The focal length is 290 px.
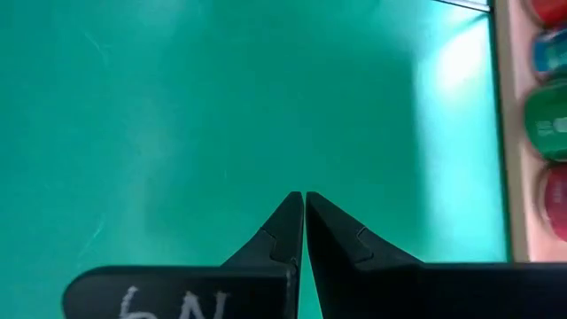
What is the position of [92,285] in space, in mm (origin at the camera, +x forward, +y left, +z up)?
(36, 24, -16)

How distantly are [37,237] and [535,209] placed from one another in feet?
1.376

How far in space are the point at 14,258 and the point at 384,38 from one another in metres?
0.460

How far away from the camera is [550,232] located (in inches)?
9.23

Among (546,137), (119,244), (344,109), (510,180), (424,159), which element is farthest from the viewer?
(424,159)

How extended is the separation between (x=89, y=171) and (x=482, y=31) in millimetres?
562

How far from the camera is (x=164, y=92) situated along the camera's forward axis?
0.289m

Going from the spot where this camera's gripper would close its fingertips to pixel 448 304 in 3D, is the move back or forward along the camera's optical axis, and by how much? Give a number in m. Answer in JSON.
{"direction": "back", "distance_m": 0.073}

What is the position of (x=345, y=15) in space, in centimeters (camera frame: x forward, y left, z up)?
(36.5, -8.2, 18.1)

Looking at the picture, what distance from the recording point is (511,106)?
238 millimetres

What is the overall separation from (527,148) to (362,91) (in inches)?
7.13

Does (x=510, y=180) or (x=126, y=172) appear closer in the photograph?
(x=510, y=180)

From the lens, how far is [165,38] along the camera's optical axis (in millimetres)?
294

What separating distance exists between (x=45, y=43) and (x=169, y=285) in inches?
12.83

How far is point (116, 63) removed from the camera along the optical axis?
0.278 metres

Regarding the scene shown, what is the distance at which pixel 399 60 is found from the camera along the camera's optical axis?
38.6 cm

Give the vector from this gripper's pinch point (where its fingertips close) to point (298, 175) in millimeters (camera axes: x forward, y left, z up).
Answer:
(218, -8, -2)

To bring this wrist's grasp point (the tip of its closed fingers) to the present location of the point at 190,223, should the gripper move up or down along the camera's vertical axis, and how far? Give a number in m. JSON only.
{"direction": "down", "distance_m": 0.048}

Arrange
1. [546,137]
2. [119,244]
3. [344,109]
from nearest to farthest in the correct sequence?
[546,137], [119,244], [344,109]

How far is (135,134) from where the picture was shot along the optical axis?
10.95 inches

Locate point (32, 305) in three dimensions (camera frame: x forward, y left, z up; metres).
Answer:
(0.243, 0.213, -0.127)

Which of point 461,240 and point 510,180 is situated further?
point 461,240

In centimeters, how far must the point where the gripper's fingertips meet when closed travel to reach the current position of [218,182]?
20.5

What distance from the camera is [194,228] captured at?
288mm

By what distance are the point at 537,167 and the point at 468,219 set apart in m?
0.192

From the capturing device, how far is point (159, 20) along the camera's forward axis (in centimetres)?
29.4
